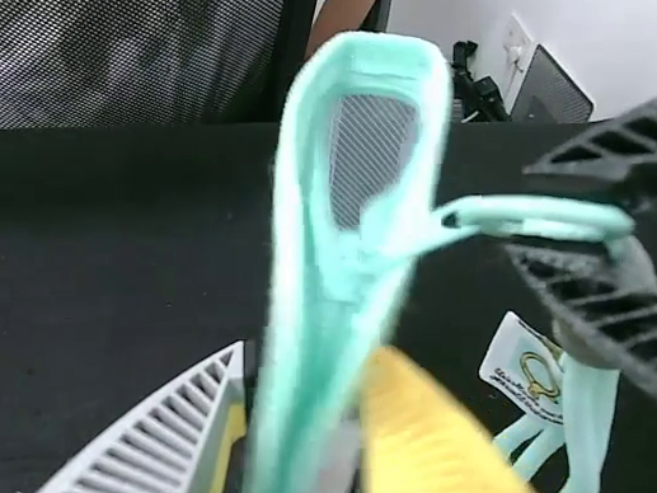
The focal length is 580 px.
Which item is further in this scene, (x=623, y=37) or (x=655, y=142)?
(x=623, y=37)

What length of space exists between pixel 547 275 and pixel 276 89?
0.567 metres

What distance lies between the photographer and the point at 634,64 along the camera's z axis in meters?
1.206

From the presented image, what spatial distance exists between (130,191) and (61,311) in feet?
0.375

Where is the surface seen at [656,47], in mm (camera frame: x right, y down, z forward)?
(618, -375, 1152)

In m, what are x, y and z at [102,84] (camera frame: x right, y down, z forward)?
(-0.208, -0.149, 0.524)

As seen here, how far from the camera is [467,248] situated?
419 millimetres

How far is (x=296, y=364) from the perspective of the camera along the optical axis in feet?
0.345

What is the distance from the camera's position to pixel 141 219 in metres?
0.400

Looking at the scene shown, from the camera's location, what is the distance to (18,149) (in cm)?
44.0

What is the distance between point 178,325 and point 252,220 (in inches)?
4.08

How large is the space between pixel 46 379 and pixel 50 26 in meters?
0.311

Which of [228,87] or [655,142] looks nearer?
[655,142]

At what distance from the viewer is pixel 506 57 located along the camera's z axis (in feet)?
5.454

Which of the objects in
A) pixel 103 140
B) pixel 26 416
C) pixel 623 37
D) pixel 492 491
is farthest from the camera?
pixel 623 37

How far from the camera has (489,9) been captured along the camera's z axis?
172.5cm

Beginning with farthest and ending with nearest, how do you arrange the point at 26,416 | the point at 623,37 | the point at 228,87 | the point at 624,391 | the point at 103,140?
the point at 623,37 > the point at 228,87 > the point at 103,140 > the point at 624,391 > the point at 26,416

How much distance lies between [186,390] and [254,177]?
345mm

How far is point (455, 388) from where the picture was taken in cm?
33.7

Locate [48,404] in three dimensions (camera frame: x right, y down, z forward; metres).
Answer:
(-0.149, 0.084, 0.297)

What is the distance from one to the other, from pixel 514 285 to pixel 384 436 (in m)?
0.320

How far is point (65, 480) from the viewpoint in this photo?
3.32 inches

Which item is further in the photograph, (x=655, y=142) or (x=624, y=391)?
(x=624, y=391)
